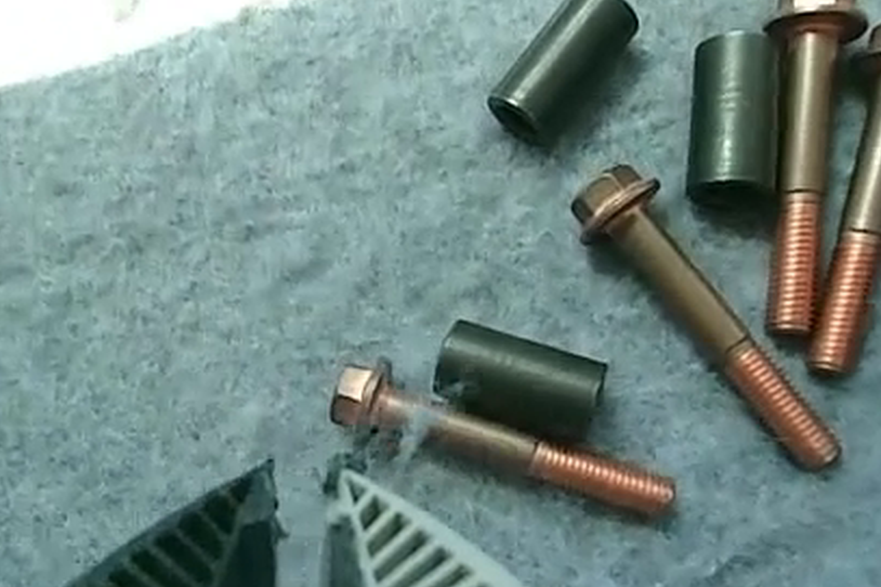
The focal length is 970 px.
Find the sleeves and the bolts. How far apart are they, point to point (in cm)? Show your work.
Sleeves: at (566, 63), depth ≈ 21.8 cm
Bolts: at (507, 440), depth ≈ 21.1 cm
Gap in the image plane ≈ 8.5 cm
Depth gap = 21.8 - 21.1 = 0.7 cm
Distance = √(gap in the image plane² + depth gap²) = √(8.5² + 0.7²) = 8.5 cm
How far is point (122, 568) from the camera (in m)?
0.11
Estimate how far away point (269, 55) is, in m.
0.25
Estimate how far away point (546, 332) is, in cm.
22.2
